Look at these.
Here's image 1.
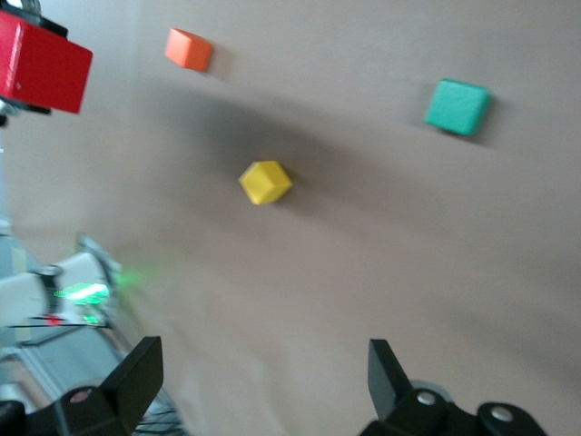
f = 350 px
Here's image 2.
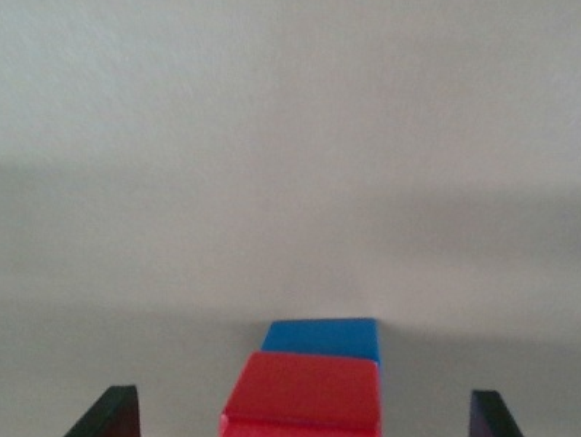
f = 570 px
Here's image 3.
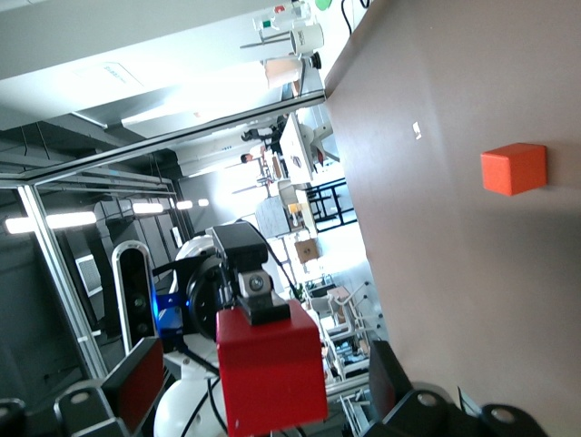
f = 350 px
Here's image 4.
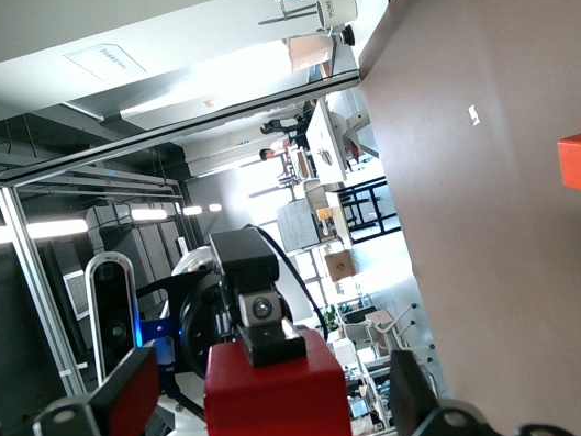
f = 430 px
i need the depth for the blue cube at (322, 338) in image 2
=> In camera coordinates, the blue cube at (322, 338) in image 2 has a depth of 249 mm.
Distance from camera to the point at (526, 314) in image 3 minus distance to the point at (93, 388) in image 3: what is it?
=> The depth offset of the point at (526, 314) in image 3 relative to the point at (93, 388) in image 3 is 416 mm.
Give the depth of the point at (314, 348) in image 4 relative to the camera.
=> The point at (314, 348) in image 4 sits 165 mm from the camera.
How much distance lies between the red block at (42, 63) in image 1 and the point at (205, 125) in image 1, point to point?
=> Measured point to point, the red block at (42, 63) in image 1 and the point at (205, 125) in image 1 are 399 mm apart.
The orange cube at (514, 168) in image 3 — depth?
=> The orange cube at (514, 168) in image 3 has a depth from the camera of 405 mm.
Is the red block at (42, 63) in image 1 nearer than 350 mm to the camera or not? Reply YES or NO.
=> YES.
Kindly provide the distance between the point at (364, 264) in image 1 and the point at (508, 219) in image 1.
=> In the real scene, the point at (364, 264) in image 1 and the point at (508, 219) in image 1 are separated by 195 mm, point to point.
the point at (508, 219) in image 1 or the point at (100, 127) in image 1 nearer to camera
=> Measured from the camera, the closer of the point at (508, 219) in image 1 and the point at (100, 127) in image 1 is the point at (508, 219) in image 1.
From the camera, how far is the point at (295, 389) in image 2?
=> The point at (295, 389) in image 2 has a depth from the camera of 202 mm.
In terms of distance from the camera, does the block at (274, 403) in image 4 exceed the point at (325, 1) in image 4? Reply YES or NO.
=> NO.
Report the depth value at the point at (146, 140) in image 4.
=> The photo places the point at (146, 140) in image 4 at a depth of 1346 mm.
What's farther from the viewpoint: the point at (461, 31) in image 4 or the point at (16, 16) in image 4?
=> Of the point at (461, 31) in image 4 and the point at (16, 16) in image 4, the one sitting further away is the point at (16, 16) in image 4.
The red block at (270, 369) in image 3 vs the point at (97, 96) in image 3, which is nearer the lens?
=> Of the red block at (270, 369) in image 3 and the point at (97, 96) in image 3, the camera is closer to the red block at (270, 369) in image 3.
